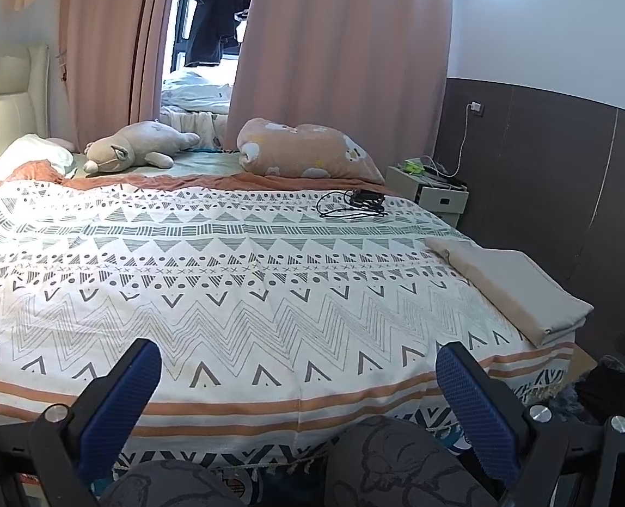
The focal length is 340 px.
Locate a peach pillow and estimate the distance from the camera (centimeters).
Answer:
[309,148], 139.0 centimeters

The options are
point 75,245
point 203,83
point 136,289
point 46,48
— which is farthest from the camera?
point 203,83

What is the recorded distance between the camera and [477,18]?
5.183 feet

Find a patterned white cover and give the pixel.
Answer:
(216,292)

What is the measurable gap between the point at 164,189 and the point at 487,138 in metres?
1.723

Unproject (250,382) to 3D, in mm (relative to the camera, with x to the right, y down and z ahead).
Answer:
(-77, 165, 400)

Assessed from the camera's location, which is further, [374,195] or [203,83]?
[203,83]

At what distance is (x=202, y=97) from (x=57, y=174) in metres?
1.086

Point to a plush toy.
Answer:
(135,148)

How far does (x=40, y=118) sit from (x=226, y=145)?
1.121 m

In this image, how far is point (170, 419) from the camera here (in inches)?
13.25

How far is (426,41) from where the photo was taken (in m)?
1.743

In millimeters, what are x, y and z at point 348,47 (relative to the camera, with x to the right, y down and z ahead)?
(214, -1142, 1604)

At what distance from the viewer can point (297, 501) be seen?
46.0 cm

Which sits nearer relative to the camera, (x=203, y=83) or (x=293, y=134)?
(x=293, y=134)

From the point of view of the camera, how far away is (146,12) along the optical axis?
1.245 metres

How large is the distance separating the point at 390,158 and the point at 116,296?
1.844m

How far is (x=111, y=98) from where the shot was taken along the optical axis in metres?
1.446

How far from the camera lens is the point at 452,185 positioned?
74.04 inches

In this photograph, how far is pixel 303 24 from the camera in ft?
4.897
